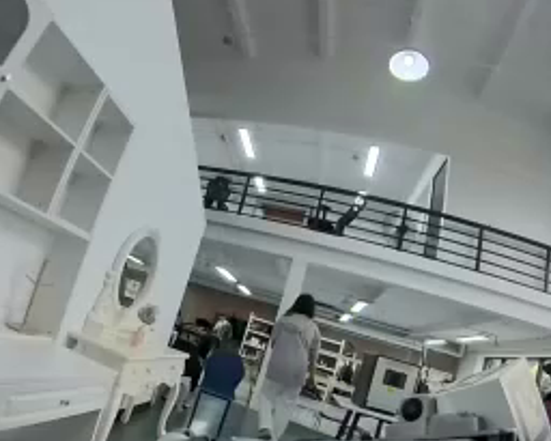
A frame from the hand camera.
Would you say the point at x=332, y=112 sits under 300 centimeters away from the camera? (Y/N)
N

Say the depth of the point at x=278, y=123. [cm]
About 597.4 centimeters

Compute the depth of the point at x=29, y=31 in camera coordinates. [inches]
About 31.9 inches

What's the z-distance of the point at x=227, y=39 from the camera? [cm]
About 541.9 centimeters

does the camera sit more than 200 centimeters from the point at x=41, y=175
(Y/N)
N

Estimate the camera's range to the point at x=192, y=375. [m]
About 2.906 meters

